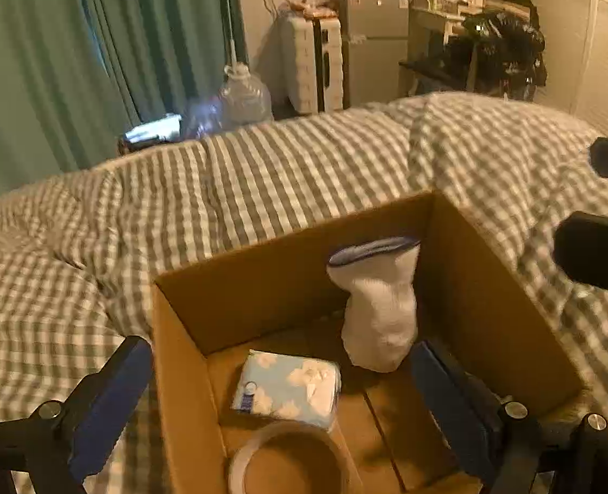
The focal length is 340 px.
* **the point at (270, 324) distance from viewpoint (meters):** 0.276
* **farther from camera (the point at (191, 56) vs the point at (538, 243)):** point at (191, 56)
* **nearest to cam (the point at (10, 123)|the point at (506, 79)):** point at (10, 123)
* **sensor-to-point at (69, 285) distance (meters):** 0.290
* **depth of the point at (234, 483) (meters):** 0.186
